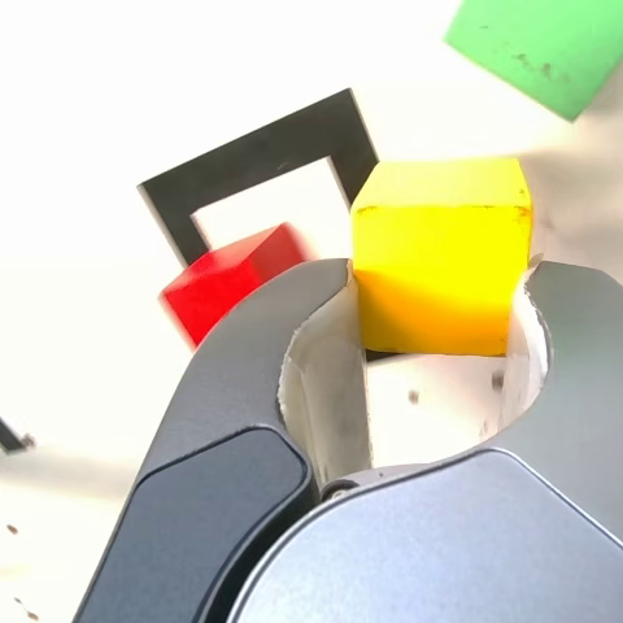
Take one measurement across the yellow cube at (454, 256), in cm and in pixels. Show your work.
Physical size ≈ 3.7 cm
Endpoints: (353, 256), (530, 256)
Apparent size = 530 − 353 = 177 px
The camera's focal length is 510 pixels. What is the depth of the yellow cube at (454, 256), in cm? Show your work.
Distance = focal length × physical size ÷ apparent size = 510 × 3.7 ÷ 177 = 10.7 cm
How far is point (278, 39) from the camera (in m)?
0.17
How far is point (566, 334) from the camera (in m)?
0.08
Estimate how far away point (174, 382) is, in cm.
25.3
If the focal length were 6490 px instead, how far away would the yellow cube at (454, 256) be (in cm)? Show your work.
Distance = focal length × physical size ÷ apparent size = 6490 × 3.7 ÷ 177 = 135.7 cm
